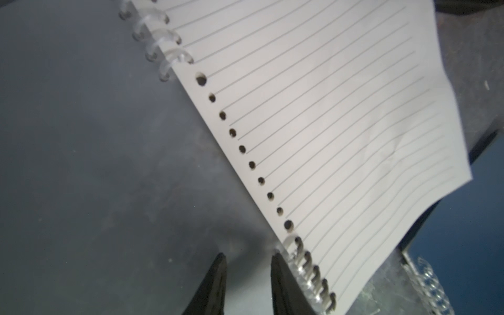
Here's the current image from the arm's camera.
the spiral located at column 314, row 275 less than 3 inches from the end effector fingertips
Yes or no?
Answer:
yes
